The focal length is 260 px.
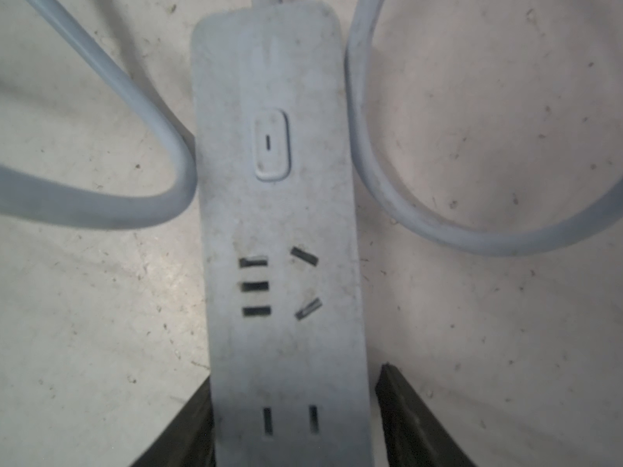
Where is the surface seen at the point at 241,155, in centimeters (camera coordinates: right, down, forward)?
(-2.0, -2.1, 7.5)

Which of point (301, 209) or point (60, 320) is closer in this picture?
point (301, 209)

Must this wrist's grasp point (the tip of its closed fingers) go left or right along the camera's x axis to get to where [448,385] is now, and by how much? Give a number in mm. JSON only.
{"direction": "right", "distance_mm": 52}

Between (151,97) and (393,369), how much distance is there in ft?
0.428

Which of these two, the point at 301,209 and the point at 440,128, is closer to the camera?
the point at 301,209

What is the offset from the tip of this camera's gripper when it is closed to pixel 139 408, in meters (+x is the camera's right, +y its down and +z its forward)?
(-0.066, 0.013, 0.005)

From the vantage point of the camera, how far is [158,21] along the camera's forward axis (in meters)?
0.099

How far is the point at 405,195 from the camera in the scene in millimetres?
97

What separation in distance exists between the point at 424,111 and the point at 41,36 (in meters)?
0.152

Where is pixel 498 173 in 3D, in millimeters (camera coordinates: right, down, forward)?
(67, -20, 96)

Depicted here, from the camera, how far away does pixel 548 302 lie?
3.76 inches

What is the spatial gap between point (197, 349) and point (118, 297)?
0.121ft

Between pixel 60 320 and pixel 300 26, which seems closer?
pixel 300 26

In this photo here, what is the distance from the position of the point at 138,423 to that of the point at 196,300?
0.168ft

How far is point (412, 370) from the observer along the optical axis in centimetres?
9.7

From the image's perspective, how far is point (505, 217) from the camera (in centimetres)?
9.6

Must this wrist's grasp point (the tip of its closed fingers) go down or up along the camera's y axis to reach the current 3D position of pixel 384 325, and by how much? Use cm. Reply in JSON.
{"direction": "up", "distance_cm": 1.9}

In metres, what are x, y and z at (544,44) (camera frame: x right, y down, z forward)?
(0.082, -0.062, 0.095)

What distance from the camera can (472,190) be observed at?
0.315 feet

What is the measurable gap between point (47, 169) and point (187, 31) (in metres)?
0.075

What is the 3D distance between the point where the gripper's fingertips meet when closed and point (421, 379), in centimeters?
4.2

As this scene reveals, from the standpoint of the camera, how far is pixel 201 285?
100 millimetres

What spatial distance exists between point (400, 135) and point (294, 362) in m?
0.080

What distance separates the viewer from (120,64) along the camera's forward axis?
0.327ft

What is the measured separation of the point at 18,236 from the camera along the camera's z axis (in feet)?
0.333
